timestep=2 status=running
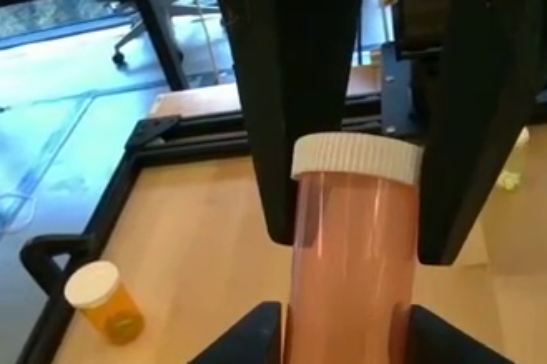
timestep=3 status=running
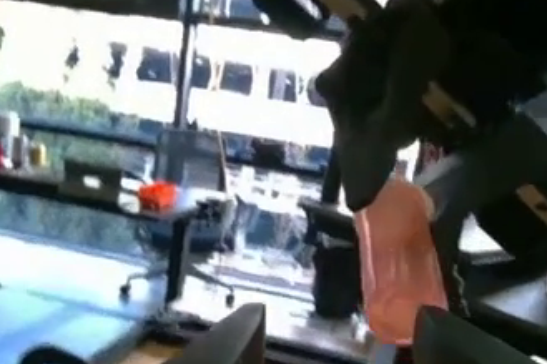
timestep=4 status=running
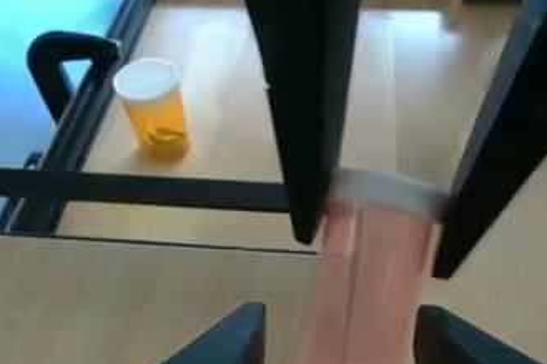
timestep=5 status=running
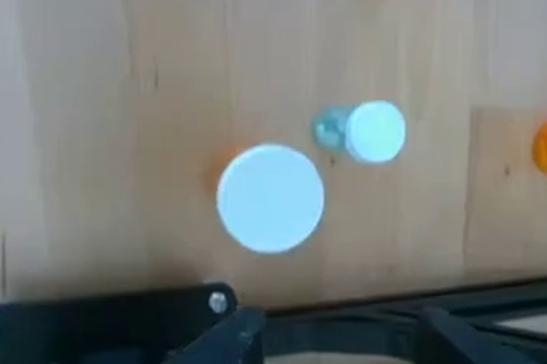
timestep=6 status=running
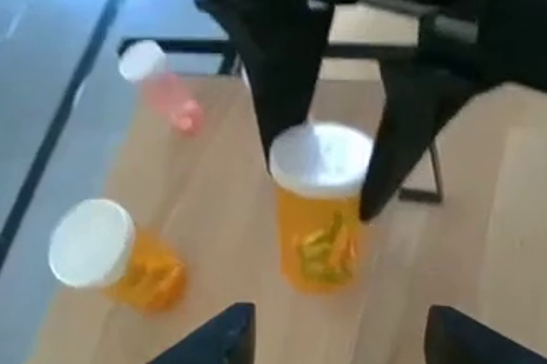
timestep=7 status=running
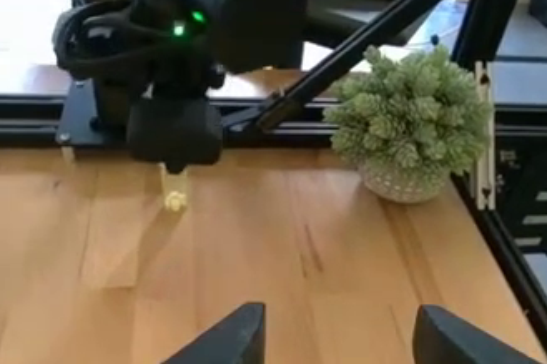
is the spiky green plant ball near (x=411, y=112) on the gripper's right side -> Yes.
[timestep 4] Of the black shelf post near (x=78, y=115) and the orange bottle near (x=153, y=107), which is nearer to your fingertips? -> The orange bottle.
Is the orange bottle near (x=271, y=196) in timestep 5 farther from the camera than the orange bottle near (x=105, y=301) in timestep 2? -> No.
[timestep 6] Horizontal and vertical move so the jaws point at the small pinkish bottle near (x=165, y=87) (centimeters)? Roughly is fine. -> 9 cm to the left and 3 cm up.
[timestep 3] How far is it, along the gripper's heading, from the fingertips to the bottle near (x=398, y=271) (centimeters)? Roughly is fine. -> 7 cm.
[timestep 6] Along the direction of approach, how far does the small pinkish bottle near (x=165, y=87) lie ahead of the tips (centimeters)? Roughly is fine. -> 24 cm.
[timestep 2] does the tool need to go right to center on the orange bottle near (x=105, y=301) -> No.
